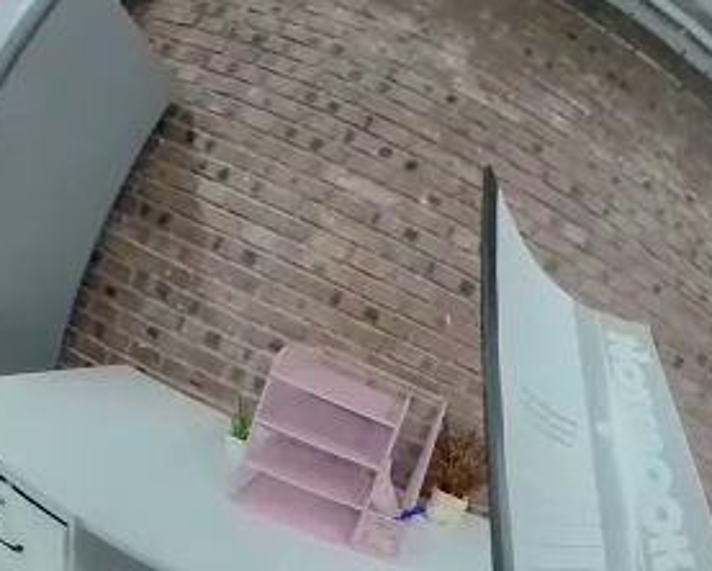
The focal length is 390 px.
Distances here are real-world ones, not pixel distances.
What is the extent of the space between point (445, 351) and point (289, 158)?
670 millimetres

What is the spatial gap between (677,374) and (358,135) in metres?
1.190

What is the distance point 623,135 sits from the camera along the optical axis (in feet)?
3.405

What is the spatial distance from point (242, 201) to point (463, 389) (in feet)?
2.549

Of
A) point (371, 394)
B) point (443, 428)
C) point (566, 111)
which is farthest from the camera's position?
point (566, 111)

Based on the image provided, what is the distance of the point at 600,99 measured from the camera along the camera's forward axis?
3.496 ft

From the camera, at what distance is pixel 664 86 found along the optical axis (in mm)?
1053

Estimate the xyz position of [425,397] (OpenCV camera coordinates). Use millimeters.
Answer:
(171, 290, 994)

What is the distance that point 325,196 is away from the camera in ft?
3.636

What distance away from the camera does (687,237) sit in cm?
95.8

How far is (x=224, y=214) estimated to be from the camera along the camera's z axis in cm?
113.8

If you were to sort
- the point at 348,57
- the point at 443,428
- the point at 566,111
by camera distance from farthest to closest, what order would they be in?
1. the point at 348,57
2. the point at 566,111
3. the point at 443,428

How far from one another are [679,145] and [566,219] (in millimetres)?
540

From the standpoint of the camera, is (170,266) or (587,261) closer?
(587,261)

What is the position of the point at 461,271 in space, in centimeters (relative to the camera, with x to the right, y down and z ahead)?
(27.2, -4.4, 103.2)

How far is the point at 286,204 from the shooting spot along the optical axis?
1.119 meters

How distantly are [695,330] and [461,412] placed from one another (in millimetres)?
818

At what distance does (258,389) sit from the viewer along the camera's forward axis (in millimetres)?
1057

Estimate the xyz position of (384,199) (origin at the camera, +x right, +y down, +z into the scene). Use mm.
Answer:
(68, -229, 1087)

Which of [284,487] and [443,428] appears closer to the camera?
[284,487]

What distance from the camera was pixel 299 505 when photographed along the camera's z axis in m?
0.679

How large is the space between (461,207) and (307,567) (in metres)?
0.912
